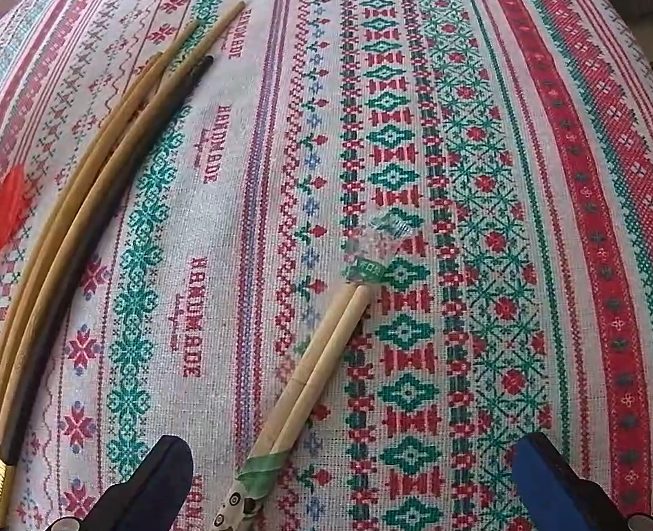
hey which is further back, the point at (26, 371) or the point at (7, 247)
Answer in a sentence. Comparing how far the point at (26, 371) and the point at (7, 247) are from the camera, the farther is the point at (7, 247).
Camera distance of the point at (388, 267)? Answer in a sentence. Looking through the camera, the point at (388, 267) is about 5.1 inches away.
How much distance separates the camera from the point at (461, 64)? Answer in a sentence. The camera depth at the point at (461, 64) is 6.2 inches.
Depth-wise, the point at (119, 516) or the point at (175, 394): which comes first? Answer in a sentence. Comparing how far the point at (119, 516) and the point at (175, 394) are from the camera, the nearer is the point at (119, 516).
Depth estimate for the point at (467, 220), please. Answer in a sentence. The depth of the point at (467, 220) is 5.1 inches.
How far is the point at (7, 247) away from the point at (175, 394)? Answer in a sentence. In the real scene, the point at (7, 247) and the point at (175, 394) are separated by 5.0 inches, point to point.
